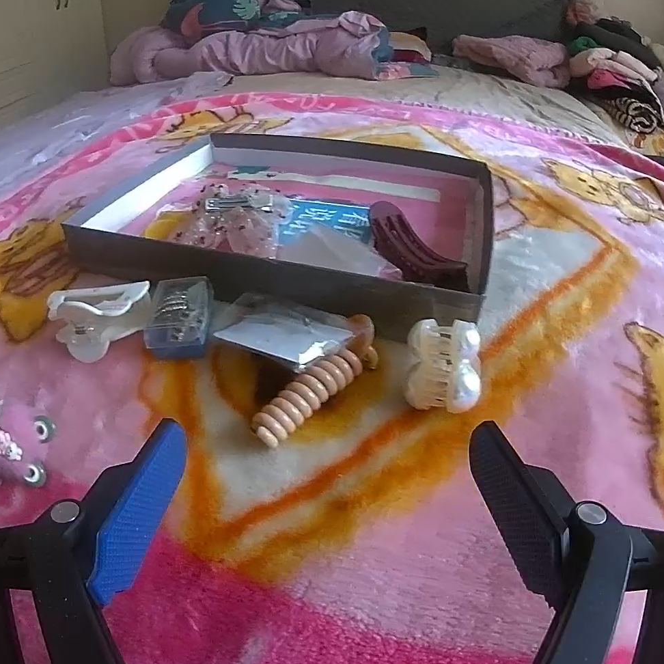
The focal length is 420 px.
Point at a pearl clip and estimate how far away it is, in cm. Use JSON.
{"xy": [445, 363], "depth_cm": 18.6}
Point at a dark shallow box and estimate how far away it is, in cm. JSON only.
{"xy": [263, 275], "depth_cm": 22.8}
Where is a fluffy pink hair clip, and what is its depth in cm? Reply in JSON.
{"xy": [8, 449], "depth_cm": 14.4}
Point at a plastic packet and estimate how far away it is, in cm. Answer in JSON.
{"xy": [288, 336], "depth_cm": 19.6}
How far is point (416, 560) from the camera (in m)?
0.139
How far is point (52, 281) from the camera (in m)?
0.276
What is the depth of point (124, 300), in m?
0.216
